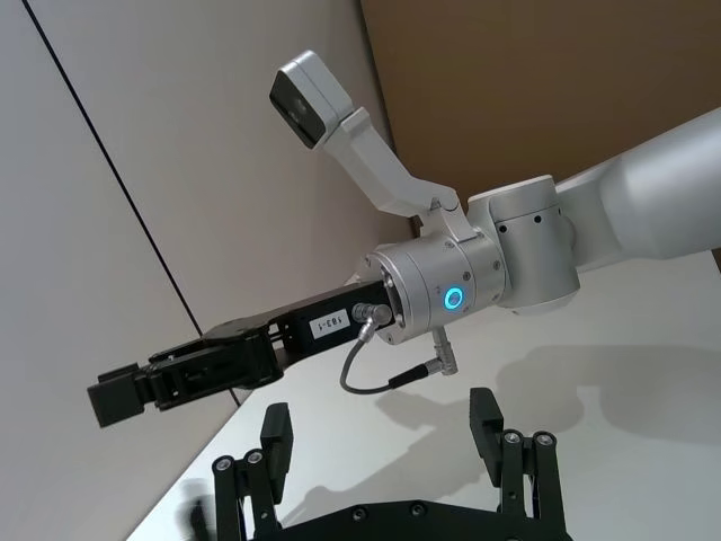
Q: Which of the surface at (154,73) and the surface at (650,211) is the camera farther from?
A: surface at (154,73)
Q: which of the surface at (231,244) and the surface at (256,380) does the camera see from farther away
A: surface at (231,244)
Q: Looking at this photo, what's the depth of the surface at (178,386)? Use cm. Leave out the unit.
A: 19.2
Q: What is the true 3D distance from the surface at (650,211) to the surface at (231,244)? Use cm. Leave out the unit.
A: 42.8
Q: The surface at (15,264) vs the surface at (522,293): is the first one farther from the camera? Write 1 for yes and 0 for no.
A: 1
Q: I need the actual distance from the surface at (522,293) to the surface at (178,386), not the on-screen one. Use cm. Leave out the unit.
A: 20.9
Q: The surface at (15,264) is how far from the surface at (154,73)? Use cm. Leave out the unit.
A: 22.9
